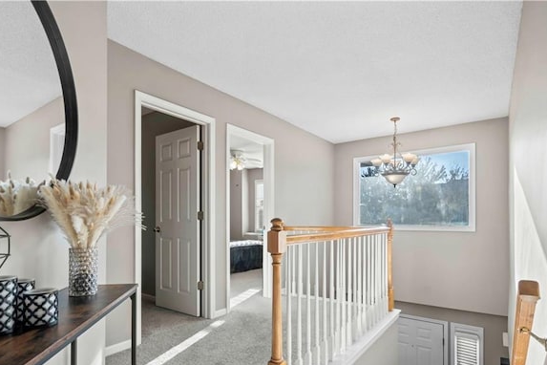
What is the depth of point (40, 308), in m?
1.087
